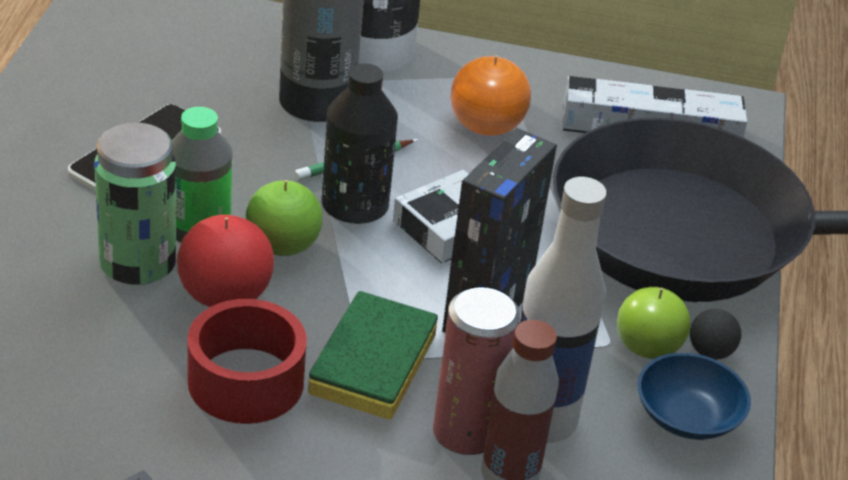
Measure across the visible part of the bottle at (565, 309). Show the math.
Actual size ≈ 5.9 cm
Edge pixels: (523, 301), (600, 316)
Apparent size = √((600 − 523)² + (316 − 301)²) = 78 px
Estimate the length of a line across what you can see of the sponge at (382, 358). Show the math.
Actual size ≈ 7.6 cm
Edge pixels: (333, 333), (413, 375)
Apparent size = √((413 − 333)² + (375 − 333)²) = 90 px
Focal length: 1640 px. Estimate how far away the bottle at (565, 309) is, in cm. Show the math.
Depth = focal length × actual size / apparent size = 1640 × 5.9 / 78 = 124.1 cm
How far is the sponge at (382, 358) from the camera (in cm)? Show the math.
Depth = focal length × actual size / apparent size = 1640 × 7.6 / 90 = 138.5 cm
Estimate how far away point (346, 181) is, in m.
1.458
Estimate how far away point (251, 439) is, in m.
1.274
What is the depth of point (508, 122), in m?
1.578
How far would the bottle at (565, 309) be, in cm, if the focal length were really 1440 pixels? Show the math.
Depth = focal length × actual size / apparent size = 1440 × 5.9 / 78 = 108.9 cm
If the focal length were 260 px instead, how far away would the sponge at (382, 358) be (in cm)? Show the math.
Depth = focal length × actual size / apparent size = 260 × 7.6 / 90 = 22.0 cm
